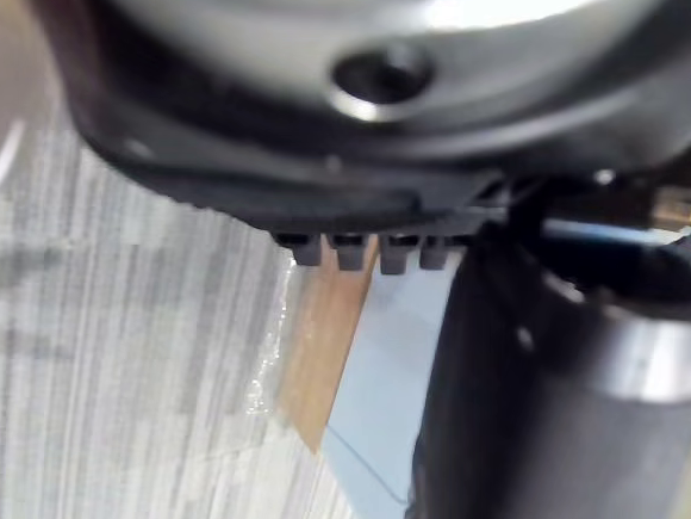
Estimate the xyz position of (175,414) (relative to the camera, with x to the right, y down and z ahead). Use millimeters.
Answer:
(-379, 349, 802)

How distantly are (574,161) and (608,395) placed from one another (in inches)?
1.16

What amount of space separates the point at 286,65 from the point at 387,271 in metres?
0.109

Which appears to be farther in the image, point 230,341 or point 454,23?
point 230,341

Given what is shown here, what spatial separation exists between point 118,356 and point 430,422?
80.9 centimetres

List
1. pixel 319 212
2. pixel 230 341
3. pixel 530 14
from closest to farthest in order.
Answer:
pixel 530 14 → pixel 319 212 → pixel 230 341

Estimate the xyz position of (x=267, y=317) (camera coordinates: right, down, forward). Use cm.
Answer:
(-18.6, 14.3, 86.3)

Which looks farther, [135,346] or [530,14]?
[135,346]

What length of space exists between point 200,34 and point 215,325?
821 millimetres

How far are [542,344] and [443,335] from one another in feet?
0.069

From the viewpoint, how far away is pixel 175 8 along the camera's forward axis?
4.2cm

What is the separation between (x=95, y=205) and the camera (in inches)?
25.04

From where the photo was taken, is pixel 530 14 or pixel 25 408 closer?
pixel 530 14

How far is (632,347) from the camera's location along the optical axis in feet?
0.120

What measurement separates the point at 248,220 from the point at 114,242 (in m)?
0.704

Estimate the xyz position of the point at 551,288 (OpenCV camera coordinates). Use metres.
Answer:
(0.025, 0.003, 0.041)

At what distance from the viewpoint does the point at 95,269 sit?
0.658m

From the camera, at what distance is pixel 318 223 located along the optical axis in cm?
7.3

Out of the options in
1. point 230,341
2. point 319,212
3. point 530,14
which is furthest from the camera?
point 230,341

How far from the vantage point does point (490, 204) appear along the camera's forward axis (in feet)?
0.181

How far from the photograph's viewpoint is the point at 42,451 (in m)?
0.683

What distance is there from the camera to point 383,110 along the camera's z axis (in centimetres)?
4.5

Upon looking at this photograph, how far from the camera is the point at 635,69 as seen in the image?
38 mm
